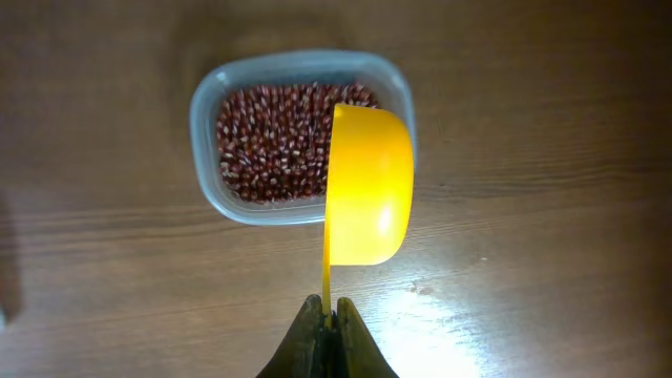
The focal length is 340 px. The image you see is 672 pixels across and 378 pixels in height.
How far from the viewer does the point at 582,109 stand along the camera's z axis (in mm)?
355

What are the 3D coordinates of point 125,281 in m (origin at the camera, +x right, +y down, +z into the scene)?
(-0.189, 0.085, 0.308)

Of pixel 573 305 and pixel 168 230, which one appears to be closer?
pixel 168 230

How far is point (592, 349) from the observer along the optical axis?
386 millimetres

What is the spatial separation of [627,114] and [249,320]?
44.9cm

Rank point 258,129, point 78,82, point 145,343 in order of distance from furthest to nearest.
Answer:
point 145,343 > point 78,82 > point 258,129

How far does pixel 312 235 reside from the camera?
0.328 m

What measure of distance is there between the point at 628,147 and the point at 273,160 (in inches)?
15.01

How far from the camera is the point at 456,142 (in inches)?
13.37

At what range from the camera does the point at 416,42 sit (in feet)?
1.067

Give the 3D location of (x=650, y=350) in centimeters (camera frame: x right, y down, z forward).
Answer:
(37.1, 18.9, 39.6)

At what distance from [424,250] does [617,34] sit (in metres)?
0.304

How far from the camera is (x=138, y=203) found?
303 millimetres

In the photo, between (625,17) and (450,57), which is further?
(625,17)

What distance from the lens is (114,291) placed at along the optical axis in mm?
307

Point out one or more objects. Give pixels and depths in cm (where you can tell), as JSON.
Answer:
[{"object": "tub", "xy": [196, 137], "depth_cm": 23.5}, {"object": "small dark reddish-brown beans", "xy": [267, 142], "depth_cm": 26.9}, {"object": "yellow plastic scoop", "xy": [366, 189]}]

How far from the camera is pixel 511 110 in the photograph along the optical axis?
345 millimetres

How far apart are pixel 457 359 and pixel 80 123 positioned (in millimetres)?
431
